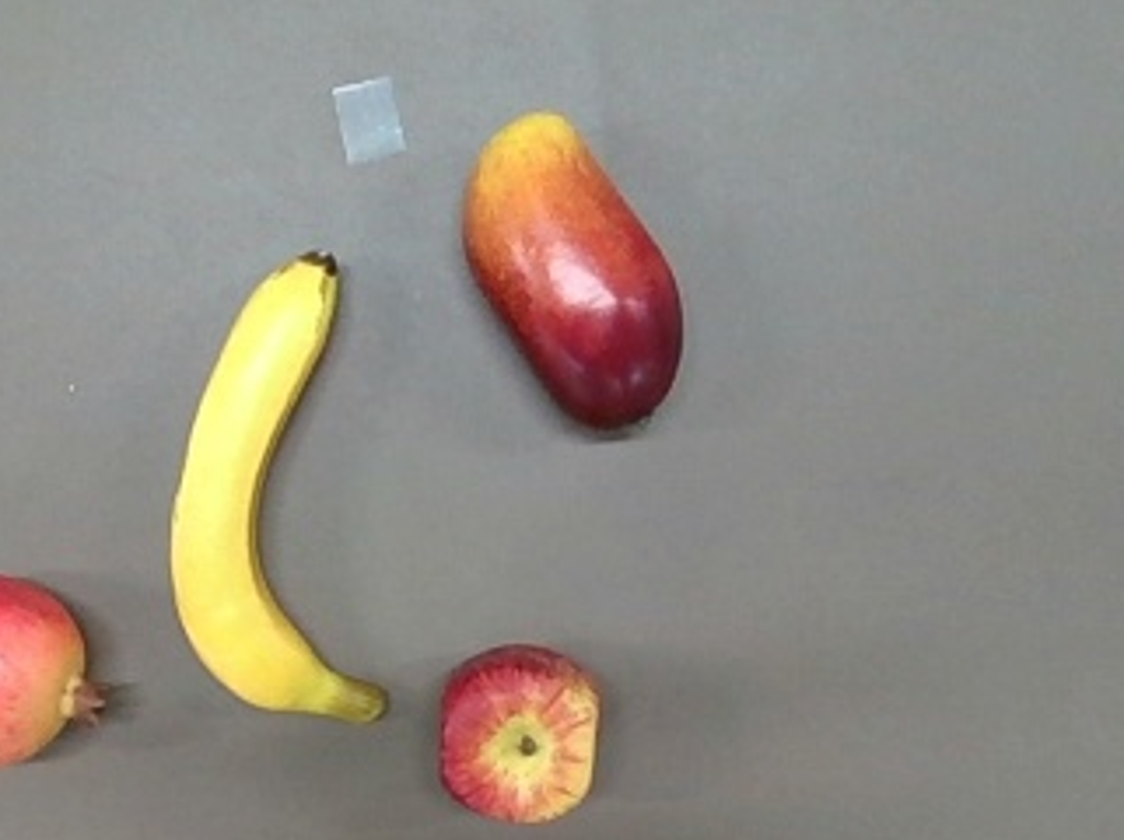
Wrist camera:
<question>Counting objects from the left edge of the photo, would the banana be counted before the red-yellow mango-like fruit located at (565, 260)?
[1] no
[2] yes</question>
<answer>[2] yes</answer>
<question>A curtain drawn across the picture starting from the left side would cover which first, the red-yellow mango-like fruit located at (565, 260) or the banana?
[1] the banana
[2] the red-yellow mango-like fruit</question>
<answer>[1] the banana</answer>
